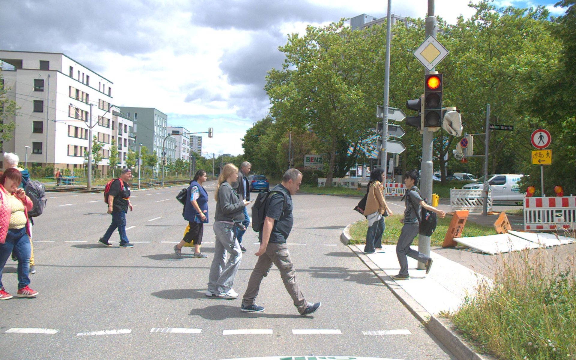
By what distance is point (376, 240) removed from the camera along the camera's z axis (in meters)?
9.61

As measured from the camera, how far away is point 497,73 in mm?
30621

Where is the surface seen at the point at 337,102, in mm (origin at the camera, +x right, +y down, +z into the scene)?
(4154, -6552, 44470)

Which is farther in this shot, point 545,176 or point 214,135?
point 214,135

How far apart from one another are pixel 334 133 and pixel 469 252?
35.4 meters

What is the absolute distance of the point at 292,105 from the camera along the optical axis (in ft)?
141

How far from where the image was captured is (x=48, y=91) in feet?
230

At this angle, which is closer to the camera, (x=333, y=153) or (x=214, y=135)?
(x=333, y=153)

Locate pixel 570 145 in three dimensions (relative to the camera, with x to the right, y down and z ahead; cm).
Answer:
(1143, -124, 1992)

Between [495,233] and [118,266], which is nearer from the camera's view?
[118,266]

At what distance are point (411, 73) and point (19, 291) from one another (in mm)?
35135

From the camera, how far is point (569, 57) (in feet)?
52.8

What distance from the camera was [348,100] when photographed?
39302 millimetres

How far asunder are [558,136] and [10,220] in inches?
819

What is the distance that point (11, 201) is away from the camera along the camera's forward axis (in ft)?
19.5

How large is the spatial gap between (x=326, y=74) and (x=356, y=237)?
30.7 meters

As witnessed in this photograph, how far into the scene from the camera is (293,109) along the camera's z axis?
46.0 meters

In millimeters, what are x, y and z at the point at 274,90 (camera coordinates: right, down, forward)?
(-1499, -6982, 40921)

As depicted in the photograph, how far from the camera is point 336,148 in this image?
53.1 meters

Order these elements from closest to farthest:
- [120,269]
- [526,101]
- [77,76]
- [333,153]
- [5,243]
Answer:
1. [5,243]
2. [120,269]
3. [526,101]
4. [333,153]
5. [77,76]

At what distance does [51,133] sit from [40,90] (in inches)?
243

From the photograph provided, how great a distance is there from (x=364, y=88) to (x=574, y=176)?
24.6 metres

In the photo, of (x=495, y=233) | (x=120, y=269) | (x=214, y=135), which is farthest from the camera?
(x=214, y=135)
